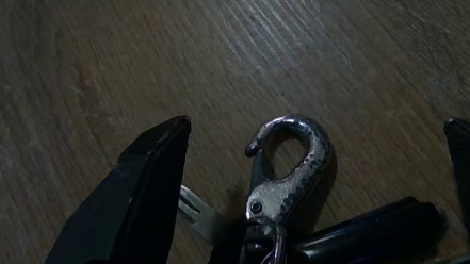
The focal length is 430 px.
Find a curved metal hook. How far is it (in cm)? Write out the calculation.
Position in the image: (274, 199)
Edges: (245, 216), (312, 120)
Size in pixels = √((312 − 245)² + (216 − 120)²) = 117 px
True size ≈ 3.7 cm
Depth = focal length × true size / size in pixels = 430 × 3.7 / 117 = 13.6 cm
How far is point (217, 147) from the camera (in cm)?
14.8
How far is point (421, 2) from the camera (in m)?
0.152
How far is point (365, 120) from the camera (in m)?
0.143
